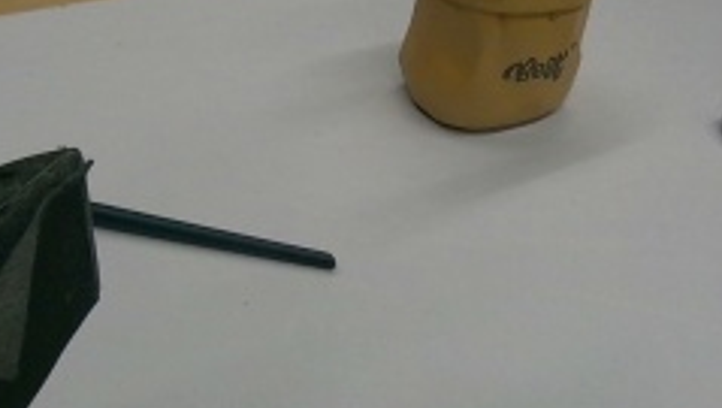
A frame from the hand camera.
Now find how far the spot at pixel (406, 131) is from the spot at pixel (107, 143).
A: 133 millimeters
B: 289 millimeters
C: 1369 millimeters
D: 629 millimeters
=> A
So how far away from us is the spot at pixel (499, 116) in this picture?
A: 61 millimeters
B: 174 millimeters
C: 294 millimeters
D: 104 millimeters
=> C
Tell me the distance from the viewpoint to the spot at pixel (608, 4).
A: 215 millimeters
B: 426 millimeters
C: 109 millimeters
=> B
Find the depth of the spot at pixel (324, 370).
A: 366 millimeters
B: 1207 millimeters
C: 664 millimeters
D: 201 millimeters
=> D
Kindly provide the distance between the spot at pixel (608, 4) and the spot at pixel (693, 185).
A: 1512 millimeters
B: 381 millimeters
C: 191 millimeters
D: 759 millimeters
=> C
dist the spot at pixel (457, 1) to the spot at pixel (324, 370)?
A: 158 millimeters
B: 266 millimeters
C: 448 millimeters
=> A
